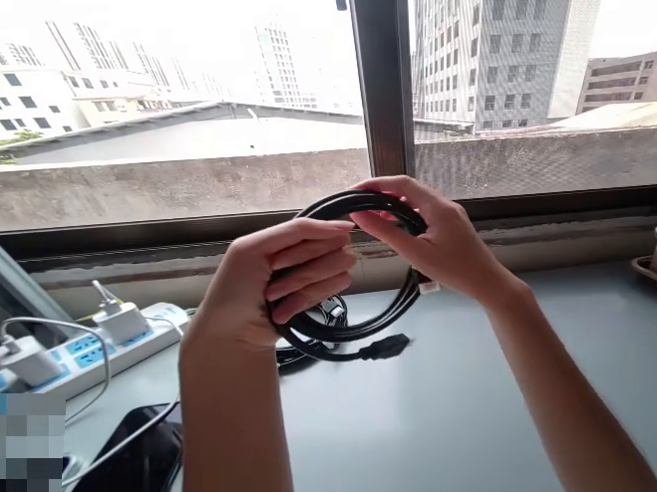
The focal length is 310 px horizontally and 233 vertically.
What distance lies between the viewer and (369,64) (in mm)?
373

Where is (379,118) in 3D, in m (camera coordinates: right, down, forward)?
(0.069, -0.234, 0.414)

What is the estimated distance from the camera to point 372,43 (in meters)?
0.360

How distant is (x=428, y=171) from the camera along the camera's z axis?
1786 millimetres

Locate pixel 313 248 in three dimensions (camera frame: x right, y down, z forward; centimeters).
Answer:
(-0.7, 0.2, 16.8)

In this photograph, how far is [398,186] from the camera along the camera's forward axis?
8.00 inches

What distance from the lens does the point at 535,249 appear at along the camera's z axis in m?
0.517

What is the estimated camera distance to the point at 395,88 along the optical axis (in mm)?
387

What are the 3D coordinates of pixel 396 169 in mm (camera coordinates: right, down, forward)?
(103, -155, 460)

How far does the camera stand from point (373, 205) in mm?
217

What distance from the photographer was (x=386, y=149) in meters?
0.440

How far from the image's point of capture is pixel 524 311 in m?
0.183
